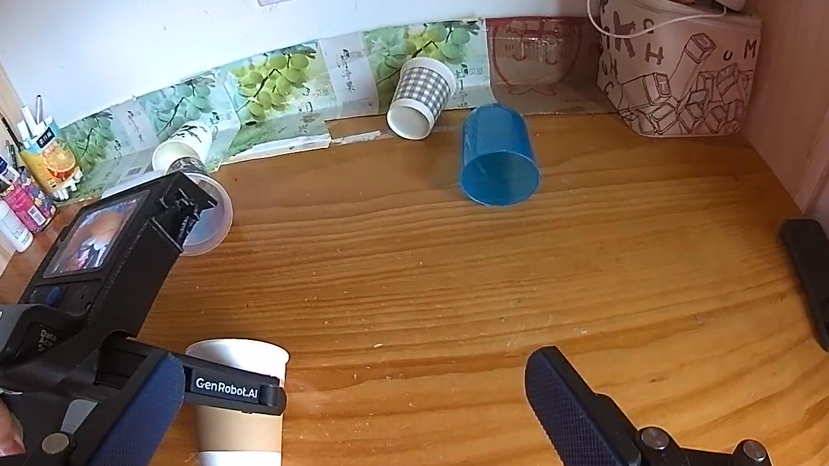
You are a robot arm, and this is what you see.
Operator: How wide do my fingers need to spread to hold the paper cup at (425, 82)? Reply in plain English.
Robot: Something like 58 millimetres.
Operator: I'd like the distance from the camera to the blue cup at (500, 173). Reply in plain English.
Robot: It's about 385 millimetres away.
